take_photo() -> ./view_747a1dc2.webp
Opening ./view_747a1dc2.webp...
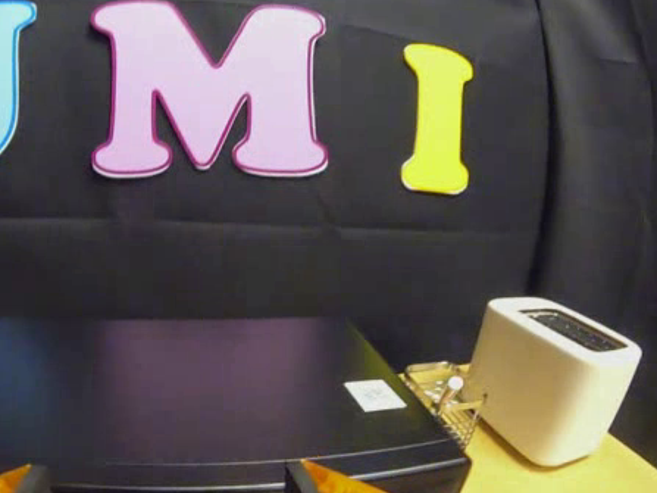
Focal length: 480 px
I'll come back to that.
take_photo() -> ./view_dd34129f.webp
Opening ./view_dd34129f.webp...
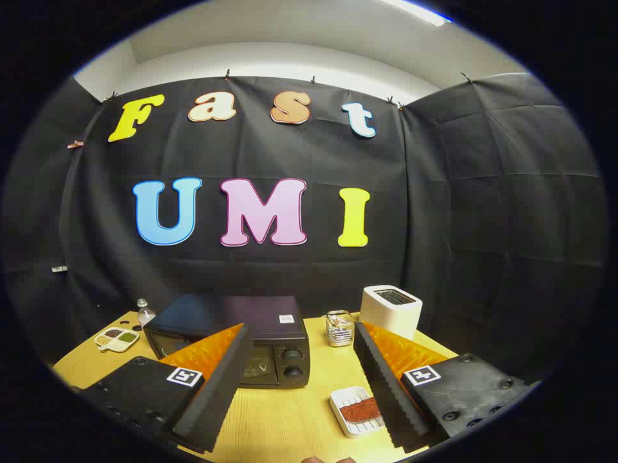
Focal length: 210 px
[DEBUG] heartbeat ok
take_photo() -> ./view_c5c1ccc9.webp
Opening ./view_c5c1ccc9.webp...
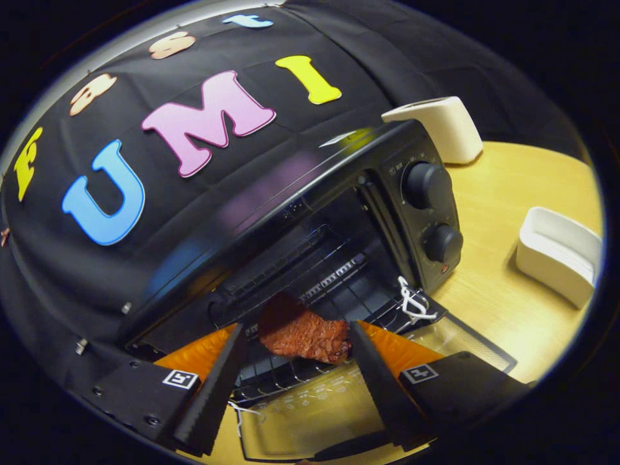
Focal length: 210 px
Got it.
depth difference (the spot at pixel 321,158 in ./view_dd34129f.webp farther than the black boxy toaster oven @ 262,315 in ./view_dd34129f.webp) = 52.0 centimeters
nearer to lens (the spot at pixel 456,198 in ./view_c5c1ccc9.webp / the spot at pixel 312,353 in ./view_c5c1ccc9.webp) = the spot at pixel 312,353 in ./view_c5c1ccc9.webp
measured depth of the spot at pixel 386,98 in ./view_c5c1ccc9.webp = 72.8 centimeters
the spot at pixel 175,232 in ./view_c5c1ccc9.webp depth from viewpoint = 54.4 centimeters
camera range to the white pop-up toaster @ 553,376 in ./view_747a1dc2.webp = 48.6 centimeters
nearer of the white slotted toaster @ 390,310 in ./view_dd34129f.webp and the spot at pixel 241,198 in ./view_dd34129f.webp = the white slotted toaster @ 390,310 in ./view_dd34129f.webp
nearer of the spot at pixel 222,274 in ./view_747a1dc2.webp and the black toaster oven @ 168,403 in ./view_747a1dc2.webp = the black toaster oven @ 168,403 in ./view_747a1dc2.webp
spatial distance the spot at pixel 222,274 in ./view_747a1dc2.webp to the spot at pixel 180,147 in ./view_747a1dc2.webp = 22.7 centimeters
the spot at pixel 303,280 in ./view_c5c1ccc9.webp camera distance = 26.8 centimeters
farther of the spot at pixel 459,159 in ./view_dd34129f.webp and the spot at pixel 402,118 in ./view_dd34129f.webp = the spot at pixel 402,118 in ./view_dd34129f.webp
